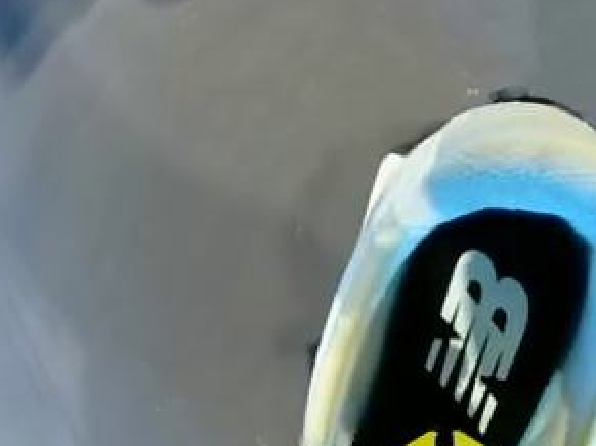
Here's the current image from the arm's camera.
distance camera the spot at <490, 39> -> 157 millimeters
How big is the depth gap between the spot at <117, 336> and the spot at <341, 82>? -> 41 millimeters
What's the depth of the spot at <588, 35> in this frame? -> 143 millimeters
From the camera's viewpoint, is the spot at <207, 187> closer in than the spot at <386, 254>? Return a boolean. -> False
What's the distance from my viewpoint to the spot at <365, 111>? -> 174 millimeters
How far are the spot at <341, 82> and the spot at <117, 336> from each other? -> 170 millimeters
